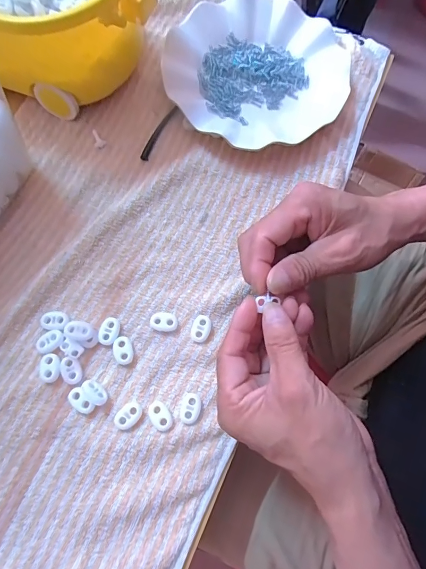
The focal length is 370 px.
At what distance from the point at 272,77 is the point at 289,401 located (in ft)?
1.06

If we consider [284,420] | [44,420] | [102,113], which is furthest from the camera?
[102,113]

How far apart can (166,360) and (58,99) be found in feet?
0.84

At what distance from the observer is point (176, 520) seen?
265 millimetres

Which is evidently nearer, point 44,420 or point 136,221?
point 44,420

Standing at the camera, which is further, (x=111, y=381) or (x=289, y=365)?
(x=111, y=381)

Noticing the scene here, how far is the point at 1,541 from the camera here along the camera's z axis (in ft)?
0.85

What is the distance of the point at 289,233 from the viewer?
10.01 inches

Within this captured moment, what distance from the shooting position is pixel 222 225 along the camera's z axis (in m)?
0.33

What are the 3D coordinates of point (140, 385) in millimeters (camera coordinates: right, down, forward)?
(-58, 80, 290)

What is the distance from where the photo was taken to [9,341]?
0.29 meters

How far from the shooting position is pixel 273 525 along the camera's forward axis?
31.8 cm

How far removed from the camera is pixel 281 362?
0.758 feet

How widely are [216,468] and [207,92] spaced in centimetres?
34.3

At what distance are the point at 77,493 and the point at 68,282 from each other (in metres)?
0.16

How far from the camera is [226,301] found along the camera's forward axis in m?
0.31

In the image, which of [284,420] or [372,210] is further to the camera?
[372,210]

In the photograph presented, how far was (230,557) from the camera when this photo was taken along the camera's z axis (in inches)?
12.95

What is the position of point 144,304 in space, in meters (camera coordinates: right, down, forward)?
(-0.058, 0.017, 0.310)

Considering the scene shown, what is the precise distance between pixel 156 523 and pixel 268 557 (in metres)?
0.12

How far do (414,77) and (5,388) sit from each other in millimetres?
1274

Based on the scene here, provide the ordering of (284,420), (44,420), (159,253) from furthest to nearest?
1. (159,253)
2. (44,420)
3. (284,420)

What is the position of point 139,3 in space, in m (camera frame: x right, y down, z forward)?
(-0.057, -0.217, 0.282)
